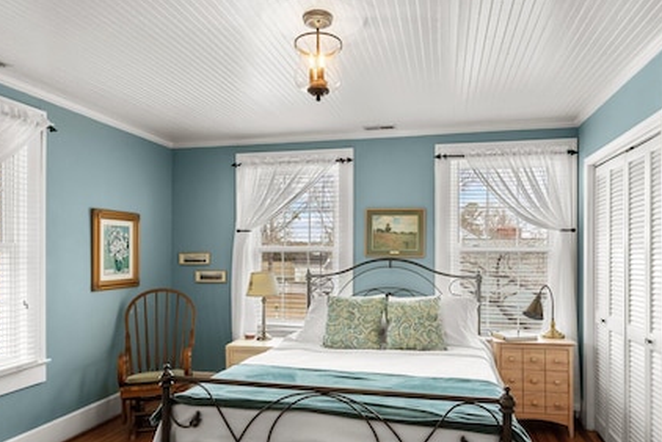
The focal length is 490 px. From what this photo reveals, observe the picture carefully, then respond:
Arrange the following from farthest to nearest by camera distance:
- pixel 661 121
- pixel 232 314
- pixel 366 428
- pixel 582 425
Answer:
pixel 232 314 > pixel 582 425 > pixel 661 121 > pixel 366 428

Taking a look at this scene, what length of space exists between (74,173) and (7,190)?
22.5 inches

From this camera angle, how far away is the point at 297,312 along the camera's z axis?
486 cm

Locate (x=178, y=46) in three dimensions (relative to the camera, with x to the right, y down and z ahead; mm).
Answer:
(-866, -989, 2921)

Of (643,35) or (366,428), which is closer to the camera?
(366,428)

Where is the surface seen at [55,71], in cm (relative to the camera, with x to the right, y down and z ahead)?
(-177, -96, 335)

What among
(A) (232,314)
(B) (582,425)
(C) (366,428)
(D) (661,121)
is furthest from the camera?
(A) (232,314)

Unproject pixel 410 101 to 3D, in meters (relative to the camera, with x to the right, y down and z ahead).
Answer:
(0.62, -0.93, 3.87)

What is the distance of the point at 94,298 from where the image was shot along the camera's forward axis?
4.18 metres

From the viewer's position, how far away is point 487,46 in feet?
9.34

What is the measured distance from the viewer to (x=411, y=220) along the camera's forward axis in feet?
15.2

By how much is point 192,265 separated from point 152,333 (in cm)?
80

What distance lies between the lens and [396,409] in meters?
2.23

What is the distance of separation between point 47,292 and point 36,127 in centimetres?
119

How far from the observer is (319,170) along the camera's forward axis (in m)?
4.89

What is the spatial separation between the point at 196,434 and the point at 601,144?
3407 mm

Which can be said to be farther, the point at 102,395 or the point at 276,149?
the point at 276,149

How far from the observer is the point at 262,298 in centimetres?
459

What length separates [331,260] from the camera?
4829 mm

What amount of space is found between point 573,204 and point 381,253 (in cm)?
176

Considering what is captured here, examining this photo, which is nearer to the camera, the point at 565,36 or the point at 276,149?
the point at 565,36

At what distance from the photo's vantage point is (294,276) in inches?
194

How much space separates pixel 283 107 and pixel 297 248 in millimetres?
1464
